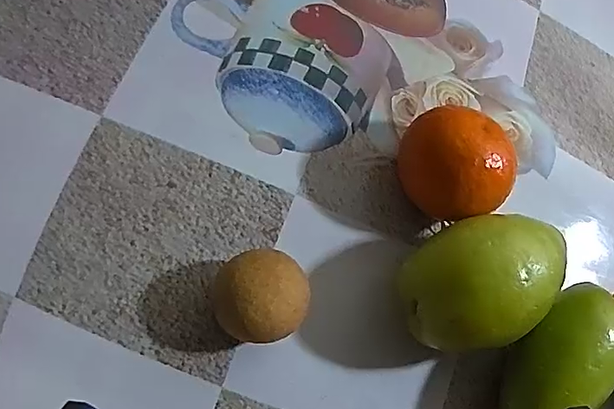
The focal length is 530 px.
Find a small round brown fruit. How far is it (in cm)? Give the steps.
Position in the image: (258, 288)
Edge pixels: (211, 295), (309, 295)
Apparent size = 309 − 211 = 98 px
Real size ≈ 2.5 cm
Depth = focal length × real size ÷ apparent size = 530 × 2.5 ÷ 98 = 13.5 cm
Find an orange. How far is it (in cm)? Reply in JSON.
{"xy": [455, 162], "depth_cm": 14.5}
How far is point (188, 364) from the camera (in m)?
0.14
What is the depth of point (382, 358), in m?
0.16
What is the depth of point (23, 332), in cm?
13.4
